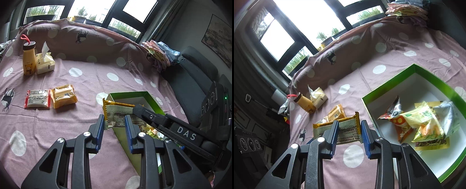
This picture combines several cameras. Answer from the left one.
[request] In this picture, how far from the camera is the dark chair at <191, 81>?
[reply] 66.1 centimeters.
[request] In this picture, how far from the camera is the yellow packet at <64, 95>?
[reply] 24.0 centimeters.
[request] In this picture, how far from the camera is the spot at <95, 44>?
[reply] 49.6 centimeters.
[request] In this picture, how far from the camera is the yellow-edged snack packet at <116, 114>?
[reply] 12.9 centimeters.
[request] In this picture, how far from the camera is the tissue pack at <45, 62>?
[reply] 26.1 centimeters.
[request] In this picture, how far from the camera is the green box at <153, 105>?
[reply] 35.5 centimeters.
